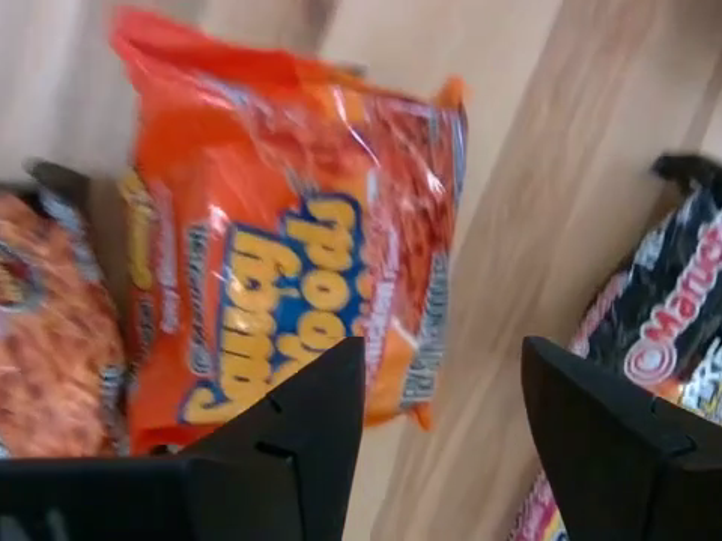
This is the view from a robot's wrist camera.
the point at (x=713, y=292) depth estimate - 0.201 metres
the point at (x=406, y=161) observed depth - 0.162 metres
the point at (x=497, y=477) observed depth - 0.249 metres
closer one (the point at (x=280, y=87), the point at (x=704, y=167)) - the point at (x=280, y=87)
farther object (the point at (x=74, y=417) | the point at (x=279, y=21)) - the point at (x=279, y=21)
